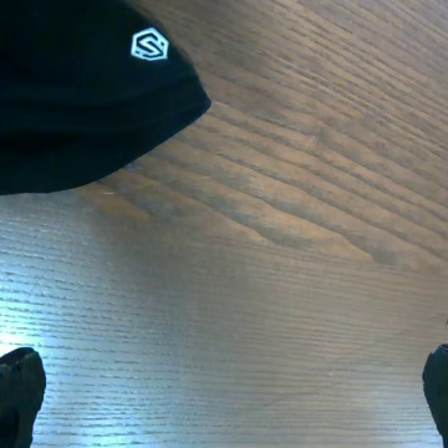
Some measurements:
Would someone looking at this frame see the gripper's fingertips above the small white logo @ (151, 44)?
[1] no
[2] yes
1
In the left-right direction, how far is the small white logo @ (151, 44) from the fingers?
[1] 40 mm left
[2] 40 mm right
1
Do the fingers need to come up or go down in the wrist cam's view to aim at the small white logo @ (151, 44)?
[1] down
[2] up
2
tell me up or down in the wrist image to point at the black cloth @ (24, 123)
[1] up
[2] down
1
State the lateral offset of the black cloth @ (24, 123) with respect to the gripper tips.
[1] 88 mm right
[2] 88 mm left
2
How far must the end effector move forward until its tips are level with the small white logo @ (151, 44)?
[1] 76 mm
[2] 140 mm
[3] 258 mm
2
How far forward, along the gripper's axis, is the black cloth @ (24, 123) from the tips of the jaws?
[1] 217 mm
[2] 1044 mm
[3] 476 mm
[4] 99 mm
4
